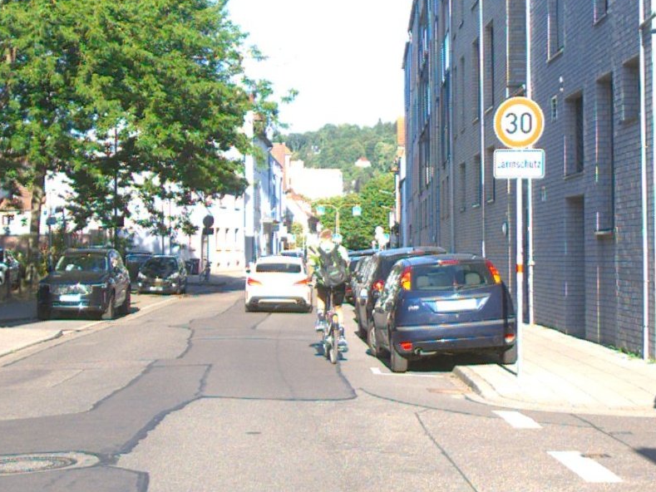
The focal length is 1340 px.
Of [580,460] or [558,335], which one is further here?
[558,335]

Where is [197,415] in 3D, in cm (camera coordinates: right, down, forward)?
(-116, 144, 1195)

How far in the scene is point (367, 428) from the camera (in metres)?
11.2

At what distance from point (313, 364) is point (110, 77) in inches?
932

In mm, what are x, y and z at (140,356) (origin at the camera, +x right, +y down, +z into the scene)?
(-2815, 1575, 20058)

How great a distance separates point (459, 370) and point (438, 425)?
567 cm

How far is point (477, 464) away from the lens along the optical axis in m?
9.24

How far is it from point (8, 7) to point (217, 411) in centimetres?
2970

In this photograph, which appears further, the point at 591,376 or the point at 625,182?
the point at 625,182

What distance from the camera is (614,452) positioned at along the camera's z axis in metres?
9.96

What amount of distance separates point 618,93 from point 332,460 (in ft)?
37.2

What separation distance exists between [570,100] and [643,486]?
50.9 feet

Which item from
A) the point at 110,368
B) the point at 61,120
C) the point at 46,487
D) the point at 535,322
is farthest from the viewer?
the point at 61,120

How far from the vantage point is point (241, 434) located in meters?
10.9

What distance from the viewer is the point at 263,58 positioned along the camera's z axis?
47.8 m

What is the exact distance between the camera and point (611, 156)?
20.7 m

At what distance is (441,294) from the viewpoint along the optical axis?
17497 mm

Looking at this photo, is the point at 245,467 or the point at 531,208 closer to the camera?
the point at 245,467

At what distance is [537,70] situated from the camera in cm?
2601

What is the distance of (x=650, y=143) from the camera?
694 inches

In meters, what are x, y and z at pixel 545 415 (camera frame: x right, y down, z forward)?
(2.00, 1.48, 12.43)

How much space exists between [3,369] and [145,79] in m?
23.3

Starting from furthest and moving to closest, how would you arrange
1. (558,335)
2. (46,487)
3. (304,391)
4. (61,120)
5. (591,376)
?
(61,120), (558,335), (591,376), (304,391), (46,487)
